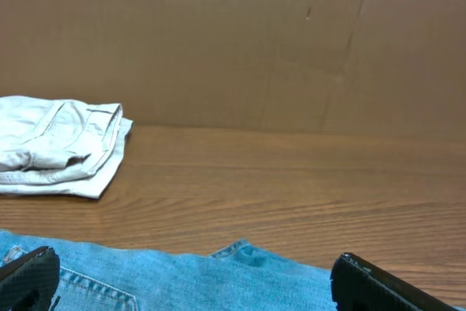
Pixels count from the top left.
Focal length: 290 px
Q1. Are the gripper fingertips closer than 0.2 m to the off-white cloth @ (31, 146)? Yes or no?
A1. no

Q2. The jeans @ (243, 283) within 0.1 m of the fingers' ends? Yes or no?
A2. no

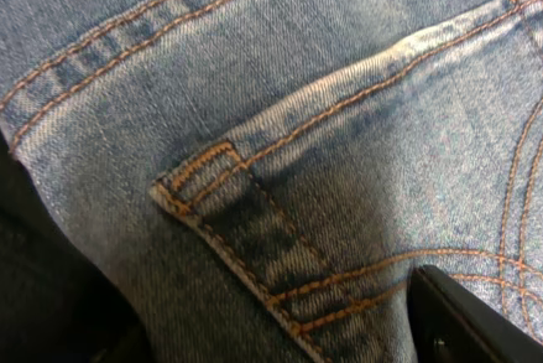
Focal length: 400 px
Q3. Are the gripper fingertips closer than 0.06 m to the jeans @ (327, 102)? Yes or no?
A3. yes

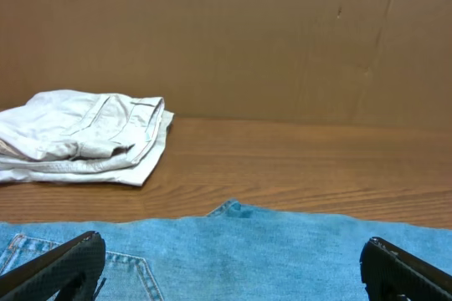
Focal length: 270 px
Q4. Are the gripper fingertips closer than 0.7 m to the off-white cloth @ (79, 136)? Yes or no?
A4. yes

